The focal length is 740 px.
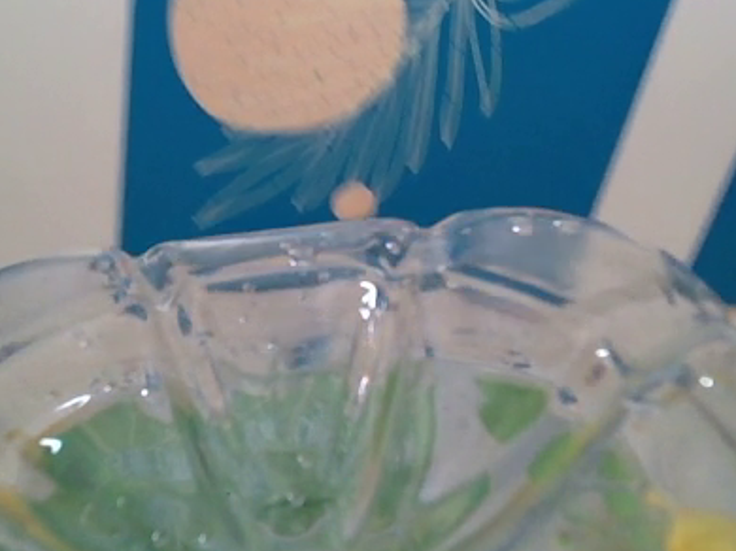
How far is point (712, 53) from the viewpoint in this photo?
62.3cm

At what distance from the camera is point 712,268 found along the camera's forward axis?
0.756 meters

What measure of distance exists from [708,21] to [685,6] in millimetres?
28

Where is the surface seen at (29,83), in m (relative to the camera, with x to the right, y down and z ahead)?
(-0.238, -0.134, 0.502)

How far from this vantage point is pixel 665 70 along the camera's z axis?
0.621 m

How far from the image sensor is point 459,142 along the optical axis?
0.610 meters

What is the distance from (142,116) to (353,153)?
6.56 inches

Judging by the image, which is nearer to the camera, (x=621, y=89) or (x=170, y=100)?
(x=170, y=100)

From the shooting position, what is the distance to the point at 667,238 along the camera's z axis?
28.34 inches

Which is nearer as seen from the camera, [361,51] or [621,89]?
[361,51]

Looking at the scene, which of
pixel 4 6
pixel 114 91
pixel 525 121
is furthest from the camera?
pixel 525 121

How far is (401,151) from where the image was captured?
603mm

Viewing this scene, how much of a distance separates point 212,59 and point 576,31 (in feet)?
0.935

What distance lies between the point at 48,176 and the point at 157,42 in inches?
5.23

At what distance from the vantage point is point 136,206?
57.2cm

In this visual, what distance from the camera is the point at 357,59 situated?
55.1 cm

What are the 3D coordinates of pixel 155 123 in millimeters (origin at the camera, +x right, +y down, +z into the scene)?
(-158, -113, 539)

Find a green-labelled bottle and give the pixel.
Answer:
(329,499)
